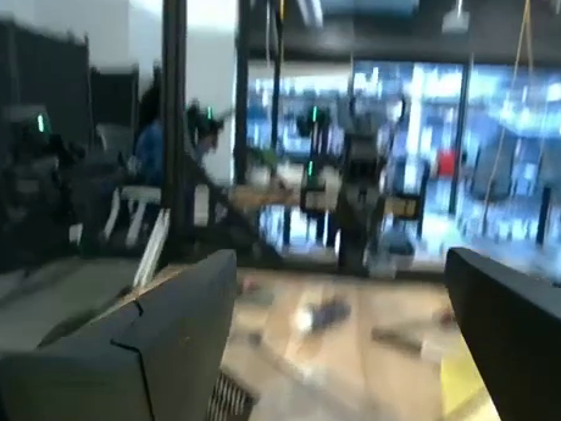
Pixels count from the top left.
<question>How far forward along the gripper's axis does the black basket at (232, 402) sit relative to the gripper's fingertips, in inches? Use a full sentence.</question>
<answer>Counting only the direction the gripper points, the black basket at (232, 402) is ahead of the jaw tips by 6.6 in.</answer>
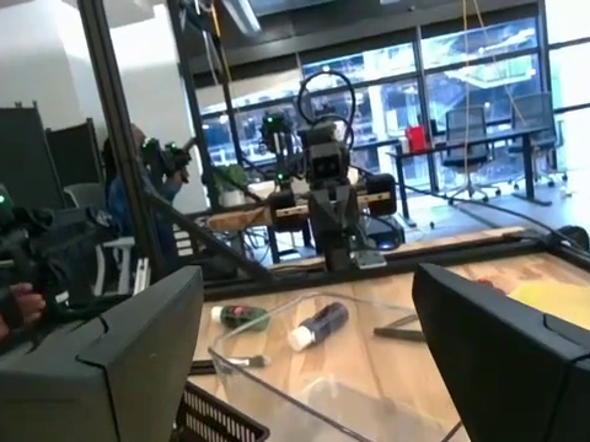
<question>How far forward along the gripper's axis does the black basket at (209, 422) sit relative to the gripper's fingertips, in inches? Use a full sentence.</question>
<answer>Counting only the direction the gripper points, the black basket at (209, 422) is ahead of the jaw tips by 7.5 in.</answer>
